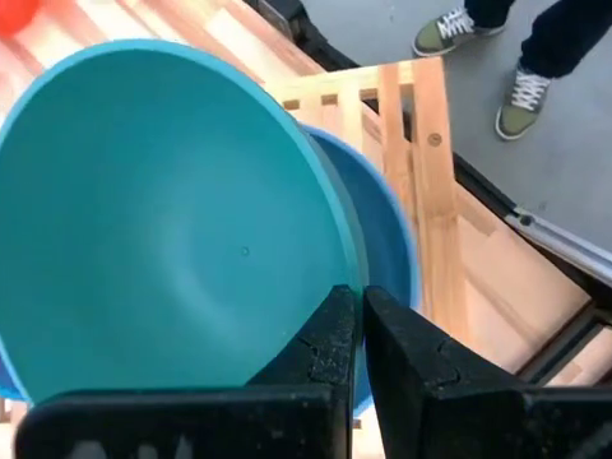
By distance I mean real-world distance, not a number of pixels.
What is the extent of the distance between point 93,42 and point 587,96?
3.961 ft

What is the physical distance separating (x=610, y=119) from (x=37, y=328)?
1366mm

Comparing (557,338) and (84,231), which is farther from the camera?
(557,338)

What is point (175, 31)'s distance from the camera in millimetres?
529

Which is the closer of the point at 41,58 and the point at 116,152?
the point at 116,152

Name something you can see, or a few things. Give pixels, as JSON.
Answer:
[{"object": "blue bowl", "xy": [381, 230]}]

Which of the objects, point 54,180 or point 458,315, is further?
point 458,315

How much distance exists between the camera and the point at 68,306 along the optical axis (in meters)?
0.158

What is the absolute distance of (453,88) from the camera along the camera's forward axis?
3.980 feet

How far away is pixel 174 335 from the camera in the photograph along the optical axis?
16.4cm

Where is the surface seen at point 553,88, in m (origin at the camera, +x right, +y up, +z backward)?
(0.702, 0.399, -1.136)

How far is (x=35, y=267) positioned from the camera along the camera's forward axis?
0.152 meters

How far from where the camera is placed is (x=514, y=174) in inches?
44.54

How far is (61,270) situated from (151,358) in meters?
0.047

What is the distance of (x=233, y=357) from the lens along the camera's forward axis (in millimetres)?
158

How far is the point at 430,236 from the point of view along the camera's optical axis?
0.840 ft

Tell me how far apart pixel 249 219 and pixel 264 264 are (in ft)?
0.057

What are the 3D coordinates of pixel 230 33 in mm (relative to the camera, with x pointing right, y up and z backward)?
(-93, 241, -512)
